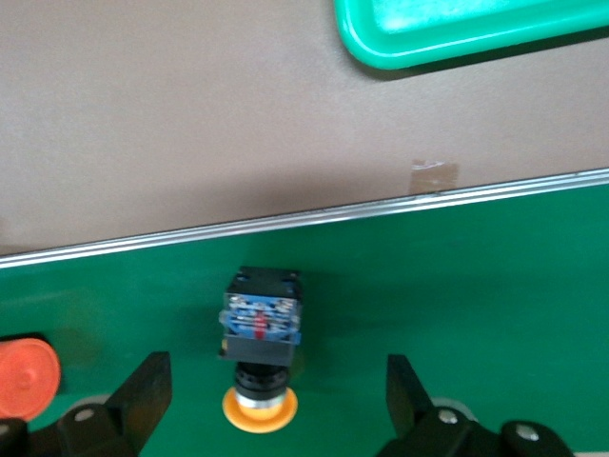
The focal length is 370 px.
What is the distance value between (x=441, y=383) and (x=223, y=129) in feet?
0.666

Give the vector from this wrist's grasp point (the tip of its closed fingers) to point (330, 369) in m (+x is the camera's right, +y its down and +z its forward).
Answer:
(0.024, 0.018, 0.040)

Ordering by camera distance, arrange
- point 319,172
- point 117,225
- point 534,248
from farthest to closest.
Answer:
point 117,225
point 319,172
point 534,248

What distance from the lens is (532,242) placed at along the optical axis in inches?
6.77

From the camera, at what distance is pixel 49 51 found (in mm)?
245

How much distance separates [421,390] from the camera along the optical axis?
0.119m

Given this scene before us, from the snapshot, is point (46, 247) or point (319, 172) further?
point (46, 247)

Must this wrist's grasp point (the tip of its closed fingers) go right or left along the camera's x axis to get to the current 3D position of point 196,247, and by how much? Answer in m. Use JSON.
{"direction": "left", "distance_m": 0.047}

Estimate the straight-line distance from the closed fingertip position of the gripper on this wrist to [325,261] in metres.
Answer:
0.054

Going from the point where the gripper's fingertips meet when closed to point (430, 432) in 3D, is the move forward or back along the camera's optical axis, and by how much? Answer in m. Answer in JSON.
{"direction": "back", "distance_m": 0.066}

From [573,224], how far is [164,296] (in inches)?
8.21

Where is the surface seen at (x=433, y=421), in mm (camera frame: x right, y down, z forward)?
(36, 54, 103)

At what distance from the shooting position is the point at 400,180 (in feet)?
0.790

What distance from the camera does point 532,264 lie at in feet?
0.573

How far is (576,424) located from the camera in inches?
7.64

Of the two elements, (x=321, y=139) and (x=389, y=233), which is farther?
(x=321, y=139)

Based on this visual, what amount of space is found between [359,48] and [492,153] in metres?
0.106

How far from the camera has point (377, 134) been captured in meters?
0.235

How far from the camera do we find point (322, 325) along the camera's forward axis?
0.197 meters

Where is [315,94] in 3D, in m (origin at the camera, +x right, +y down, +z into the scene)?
(0.005, -0.086, 0.233)

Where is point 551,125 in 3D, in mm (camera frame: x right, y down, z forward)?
(148, -64, 221)

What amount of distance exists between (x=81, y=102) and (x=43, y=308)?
14.0 centimetres

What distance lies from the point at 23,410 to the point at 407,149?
0.274 m

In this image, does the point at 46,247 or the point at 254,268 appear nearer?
the point at 254,268

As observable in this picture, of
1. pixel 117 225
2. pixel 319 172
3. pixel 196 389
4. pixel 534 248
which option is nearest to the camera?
pixel 534 248

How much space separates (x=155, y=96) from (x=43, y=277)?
13.2cm

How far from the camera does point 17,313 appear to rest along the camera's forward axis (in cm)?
21.6
